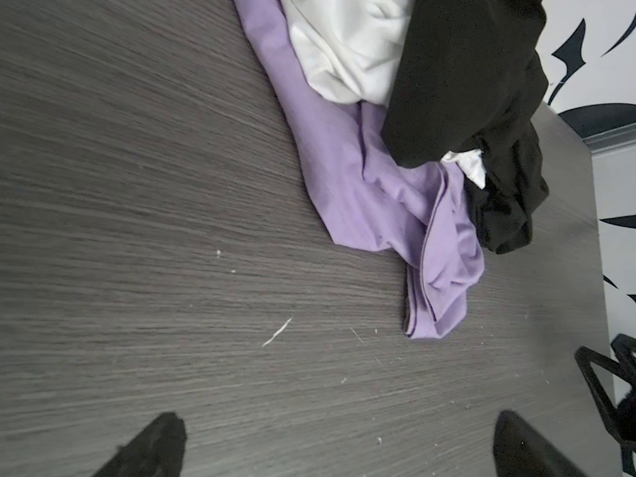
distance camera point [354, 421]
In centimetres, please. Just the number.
23.8
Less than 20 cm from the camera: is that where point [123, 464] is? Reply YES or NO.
YES.
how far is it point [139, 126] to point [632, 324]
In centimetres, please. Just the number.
84.3
